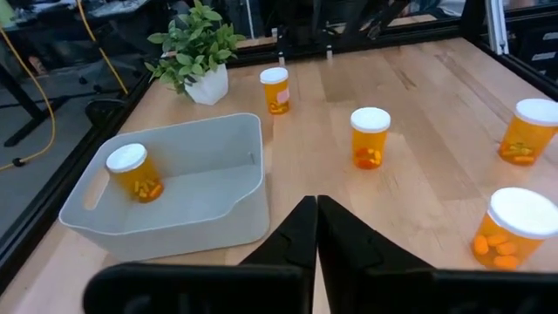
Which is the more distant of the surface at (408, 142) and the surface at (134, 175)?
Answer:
surface at (408, 142)
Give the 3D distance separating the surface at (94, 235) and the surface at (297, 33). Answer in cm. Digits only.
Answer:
53.5
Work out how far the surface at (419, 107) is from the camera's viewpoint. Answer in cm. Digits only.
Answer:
44.0
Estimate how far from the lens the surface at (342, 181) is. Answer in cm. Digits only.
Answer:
34.6
